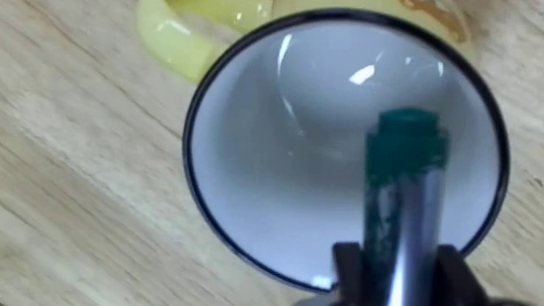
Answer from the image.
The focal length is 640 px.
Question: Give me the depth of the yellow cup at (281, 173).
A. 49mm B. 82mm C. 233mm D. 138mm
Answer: C

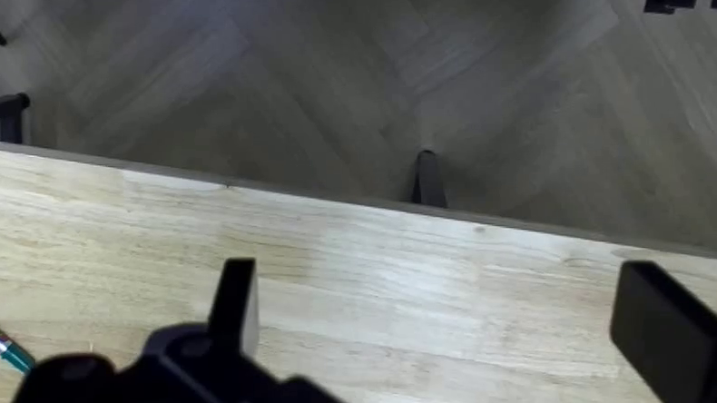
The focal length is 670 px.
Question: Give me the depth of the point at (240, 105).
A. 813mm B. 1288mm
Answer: B

